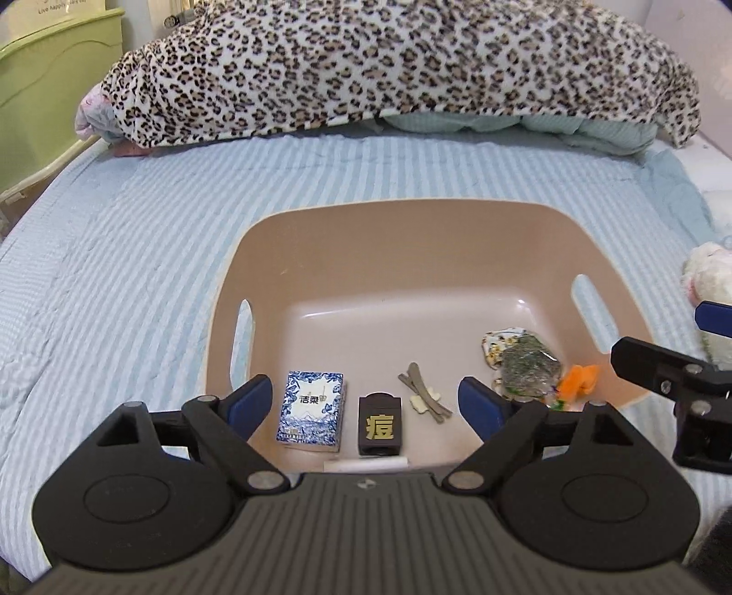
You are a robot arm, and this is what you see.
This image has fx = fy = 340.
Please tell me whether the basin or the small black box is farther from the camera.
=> basin
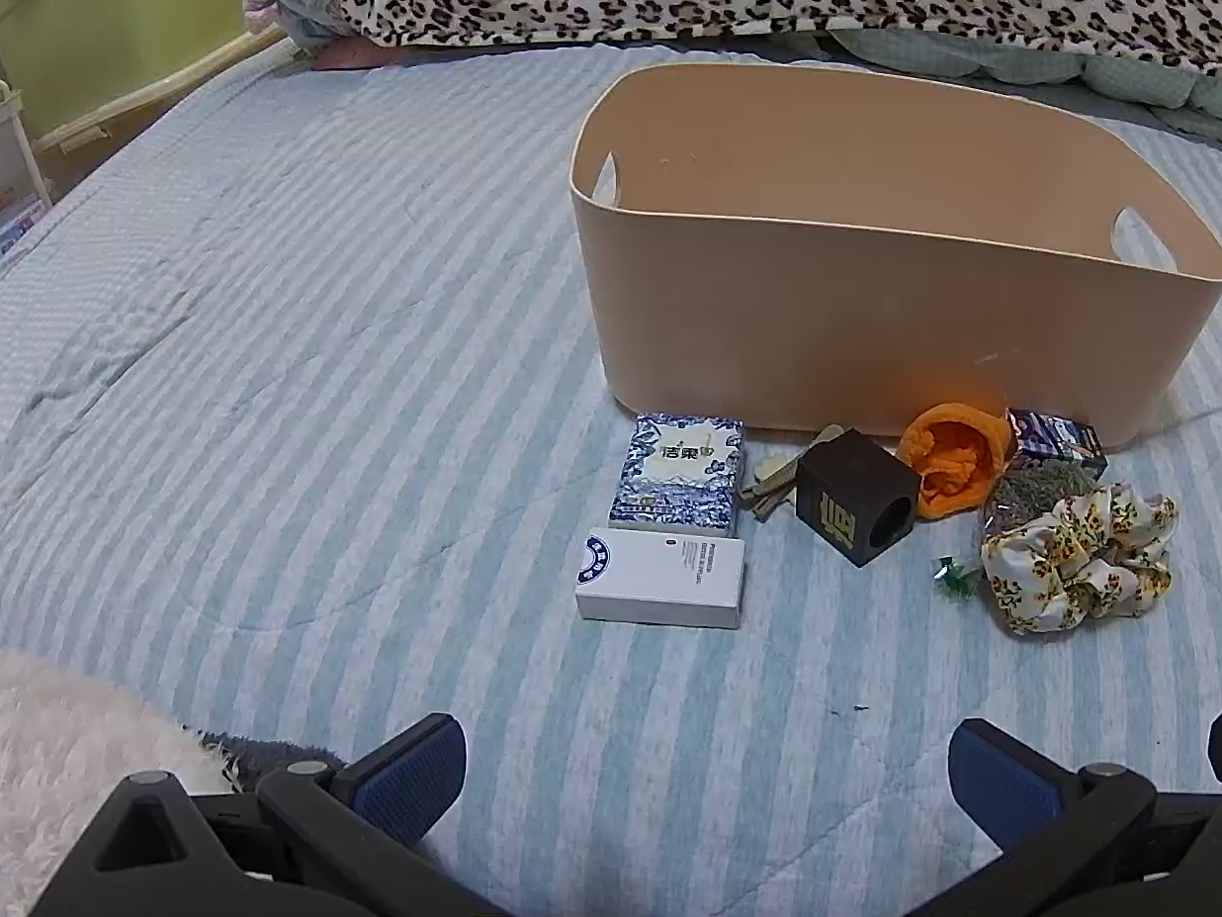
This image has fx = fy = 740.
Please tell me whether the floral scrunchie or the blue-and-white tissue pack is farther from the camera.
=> blue-and-white tissue pack
